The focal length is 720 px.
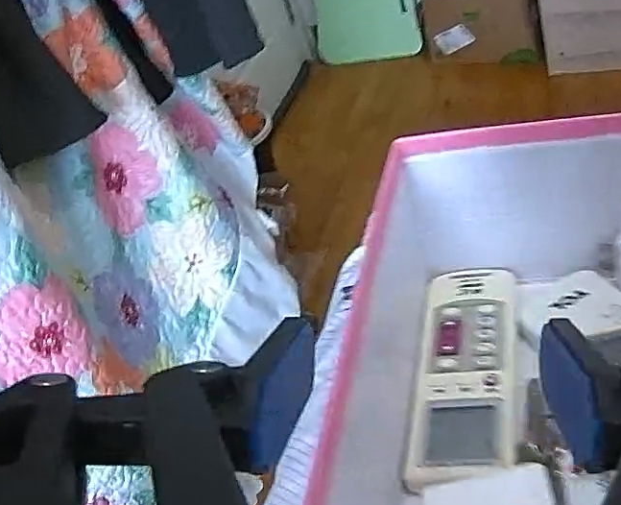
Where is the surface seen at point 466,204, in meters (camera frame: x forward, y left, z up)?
(0.390, -0.086, 0.026)

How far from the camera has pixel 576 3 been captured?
1.91 meters

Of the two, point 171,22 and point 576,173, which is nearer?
point 576,173

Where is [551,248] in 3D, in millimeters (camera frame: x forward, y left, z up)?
(396, -137, 1)

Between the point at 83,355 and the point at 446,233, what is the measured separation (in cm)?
64.2

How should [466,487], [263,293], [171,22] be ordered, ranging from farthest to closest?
[263,293]
[171,22]
[466,487]

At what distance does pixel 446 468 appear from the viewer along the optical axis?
0.32 meters

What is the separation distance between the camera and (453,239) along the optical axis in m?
0.41

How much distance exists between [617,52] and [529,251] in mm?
1849

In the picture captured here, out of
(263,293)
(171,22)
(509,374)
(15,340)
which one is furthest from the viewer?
(263,293)

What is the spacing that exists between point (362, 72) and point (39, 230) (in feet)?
5.75

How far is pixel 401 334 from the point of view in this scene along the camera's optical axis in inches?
13.87

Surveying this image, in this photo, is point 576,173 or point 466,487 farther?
point 576,173

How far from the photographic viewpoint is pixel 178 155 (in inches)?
45.75

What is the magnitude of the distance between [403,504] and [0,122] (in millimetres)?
767

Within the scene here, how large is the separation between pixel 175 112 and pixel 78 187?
0.25 meters

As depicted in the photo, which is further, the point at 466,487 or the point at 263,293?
the point at 263,293

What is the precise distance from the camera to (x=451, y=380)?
0.36 meters

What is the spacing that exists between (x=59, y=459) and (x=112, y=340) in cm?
99.3

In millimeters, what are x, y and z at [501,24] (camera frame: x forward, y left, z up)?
(2133, -597, 719)

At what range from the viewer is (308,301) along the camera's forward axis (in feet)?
5.26

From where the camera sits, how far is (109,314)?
3.448ft

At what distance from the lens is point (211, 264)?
120.2 centimetres
